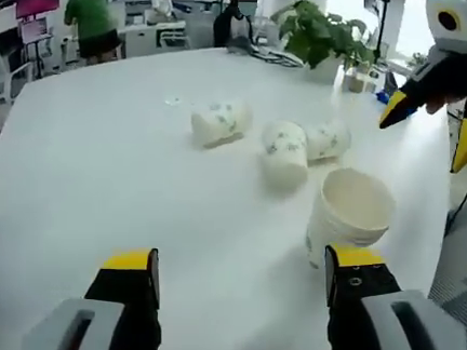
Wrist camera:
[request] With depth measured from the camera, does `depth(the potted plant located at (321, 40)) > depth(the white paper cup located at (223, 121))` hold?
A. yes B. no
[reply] A
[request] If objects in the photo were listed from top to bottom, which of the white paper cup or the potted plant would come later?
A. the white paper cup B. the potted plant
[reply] A
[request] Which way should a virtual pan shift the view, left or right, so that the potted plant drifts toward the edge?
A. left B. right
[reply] A
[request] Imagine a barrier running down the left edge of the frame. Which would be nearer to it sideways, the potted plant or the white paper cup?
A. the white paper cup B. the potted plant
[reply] A
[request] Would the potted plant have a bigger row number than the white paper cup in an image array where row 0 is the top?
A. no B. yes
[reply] A
